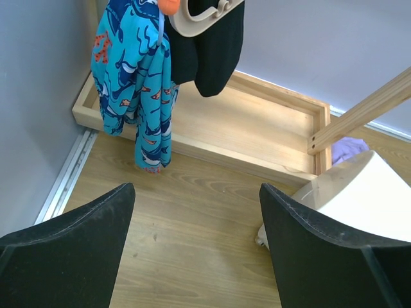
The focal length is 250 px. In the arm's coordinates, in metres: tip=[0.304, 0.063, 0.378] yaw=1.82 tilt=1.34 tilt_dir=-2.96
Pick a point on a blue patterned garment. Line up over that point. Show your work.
Blue patterned garment: at (138, 83)
Going straight down, the gripper lands at: (150, 250)
Gap right in the picture ≈ -0.046 m
Gap up in the picture ≈ 0.130 m
Picture right, in the arm's axes = (cos(yaw), sin(yaw)) = (cos(1.82), sin(1.82)) = (-0.247, 0.969)
Picture up, in the arm's axes = (-sin(yaw), cos(yaw)) = (-0.969, -0.247)
Move = gap right × picture right + gap up × picture up = -0.046 × (-0.247, 0.969) + 0.130 × (-0.969, -0.247) = (-0.115, -0.077) m
New position = tip + move = (0.304, 0.063) + (-0.115, -0.077) = (0.189, -0.014) m
Distance to move = √((-0.115)² + (-0.077)²) = 0.138 m
Lined up before moving (within 0.02 m)? 0.138 ≥ 0.02, so no
